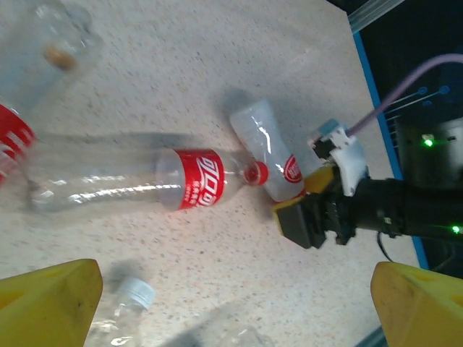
Q1. If the photo were flipped horizontally, which side would the grey-capped bottle near x=134, y=293 be on, left or right?
A1. right

Q2. In a NumPy image array indexed as img[row, col] with row 0 at the top, is the row index of the long red-labelled bottle near x=192, y=177 larger than that of the grey-capped bottle near x=134, y=293?
A2. no

Q3. If the next step is backing off from the grey-capped bottle near x=134, y=293, which way, right or left in the camera image, should the gripper head?
A3. right

